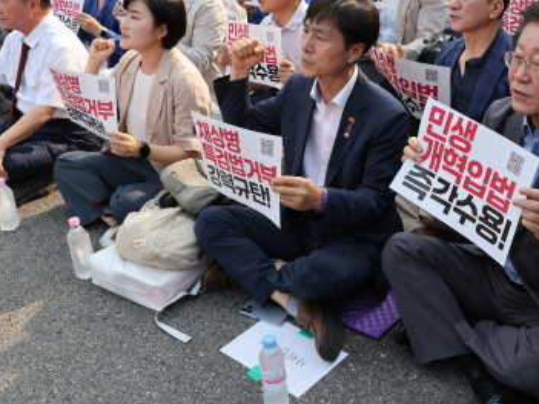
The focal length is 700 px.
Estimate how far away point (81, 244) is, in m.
3.961
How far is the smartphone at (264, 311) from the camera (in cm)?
352.3
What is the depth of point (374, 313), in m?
3.453
